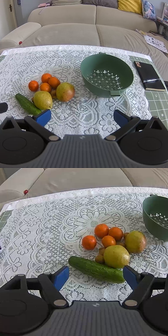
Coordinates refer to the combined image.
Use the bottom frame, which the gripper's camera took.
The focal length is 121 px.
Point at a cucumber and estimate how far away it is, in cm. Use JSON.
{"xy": [96, 269], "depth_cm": 29.3}
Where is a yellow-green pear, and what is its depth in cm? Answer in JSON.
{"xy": [116, 256], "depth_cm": 29.7}
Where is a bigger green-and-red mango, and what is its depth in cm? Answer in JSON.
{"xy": [135, 241], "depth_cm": 32.4}
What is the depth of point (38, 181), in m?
0.782
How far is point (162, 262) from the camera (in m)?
0.330
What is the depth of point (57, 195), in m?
0.603
